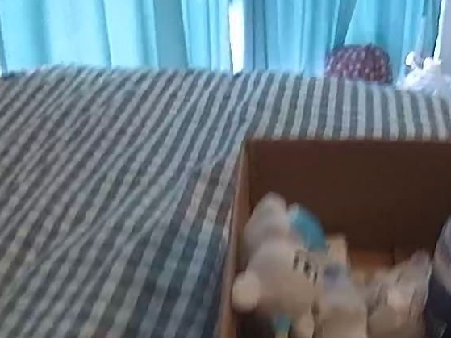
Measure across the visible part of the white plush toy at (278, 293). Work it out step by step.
True span ≈ 4.4 cm
Opposite edges: (232, 290), (316, 297)
Apparent span = √((316 − 232)² + (297 − 290)²) = 84 px
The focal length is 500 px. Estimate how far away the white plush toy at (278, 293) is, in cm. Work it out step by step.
Depth = focal length × true span / apparent span = 500 × 4.4 / 84 = 26.2 cm
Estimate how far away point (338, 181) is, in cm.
37.0
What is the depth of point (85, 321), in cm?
33.6
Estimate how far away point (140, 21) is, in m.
1.287
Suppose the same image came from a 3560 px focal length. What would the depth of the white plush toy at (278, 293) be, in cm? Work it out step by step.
Depth = focal length × true span / apparent span = 3560 × 4.4 / 84 = 186.5 cm
